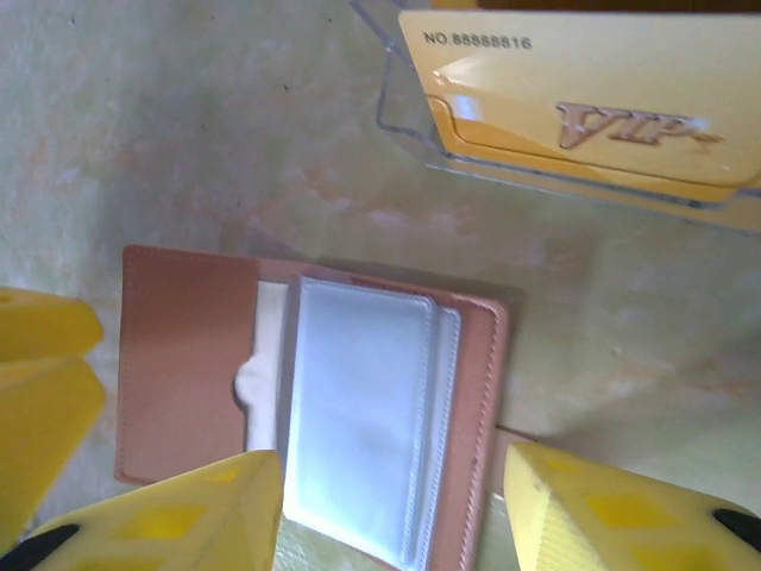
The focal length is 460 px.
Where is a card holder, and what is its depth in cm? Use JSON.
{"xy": [371, 353], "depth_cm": 17.1}
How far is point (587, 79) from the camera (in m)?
0.094
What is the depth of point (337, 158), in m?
0.175
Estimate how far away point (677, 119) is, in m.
0.092
